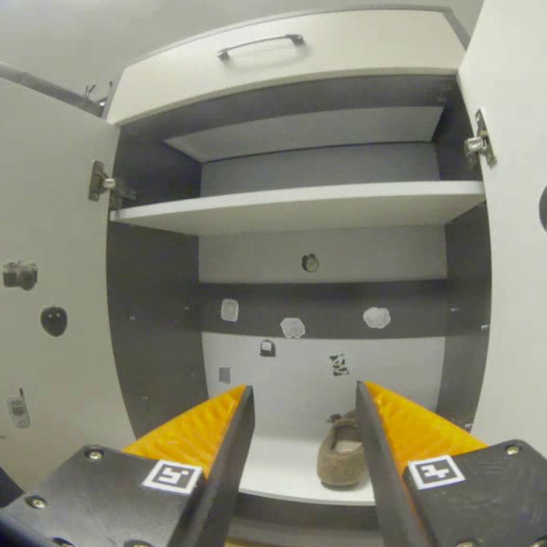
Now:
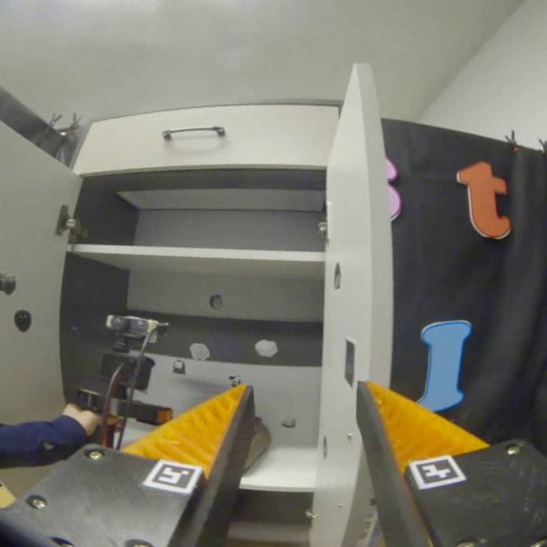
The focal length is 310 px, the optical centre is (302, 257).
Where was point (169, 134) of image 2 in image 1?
[227, 53]
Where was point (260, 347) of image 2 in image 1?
[369, 317]
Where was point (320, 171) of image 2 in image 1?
[446, 76]
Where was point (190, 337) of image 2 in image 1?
[281, 311]
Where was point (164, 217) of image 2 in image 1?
[234, 167]
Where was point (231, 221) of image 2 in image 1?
[319, 163]
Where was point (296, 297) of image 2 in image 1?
[412, 248]
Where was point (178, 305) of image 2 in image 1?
[262, 272]
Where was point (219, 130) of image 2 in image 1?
[296, 38]
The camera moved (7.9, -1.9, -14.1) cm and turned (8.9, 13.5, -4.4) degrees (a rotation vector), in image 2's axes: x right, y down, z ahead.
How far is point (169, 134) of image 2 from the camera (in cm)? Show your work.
Match in image 1: (227, 53)
Lens distortion: too large to triangulate
Depth ≈ 47.7 cm
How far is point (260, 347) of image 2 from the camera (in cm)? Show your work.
Match in image 1: (369, 317)
Lens distortion: too large to triangulate
Depth ≈ 67.9 cm
